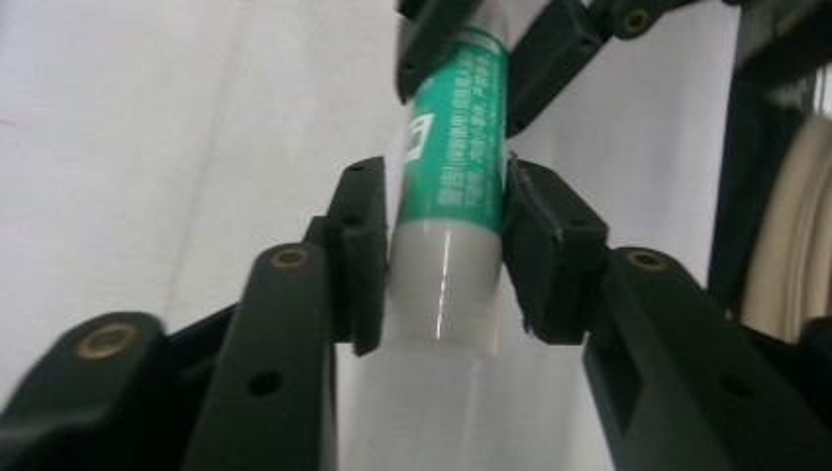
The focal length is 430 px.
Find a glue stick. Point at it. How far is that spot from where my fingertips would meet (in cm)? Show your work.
Where the fingertips would meet: pixel (434, 217), depth ≈ 10.8 cm
Glue stick: pixel (446, 256), depth ≈ 8.4 cm
Ahead = object depth - fingertip depth = 8.4 - 10.8 = -2.4 cm
Right of the fingertips ≈ 0.1 cm
Down from the fingertips ≈ 0.9 cm
Straight-line distance = sqrt(ahead^2 + right^2 + down^2) = sqrt((-2.4)^2 + 0.1^2 + 0.9^2) = 2.6 cm
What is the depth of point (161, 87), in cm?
14.6
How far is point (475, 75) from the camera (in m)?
0.101
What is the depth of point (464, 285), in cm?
8.4
